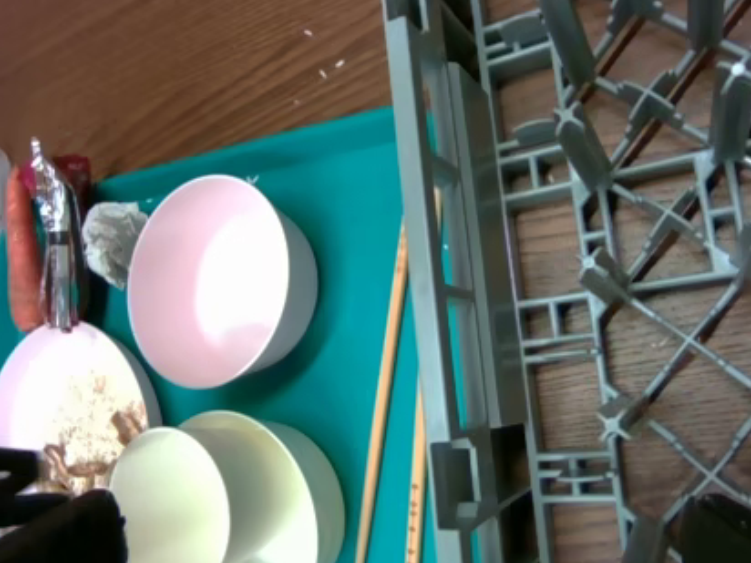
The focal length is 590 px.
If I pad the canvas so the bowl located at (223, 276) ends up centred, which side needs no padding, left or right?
right
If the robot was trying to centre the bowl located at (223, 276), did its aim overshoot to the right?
yes
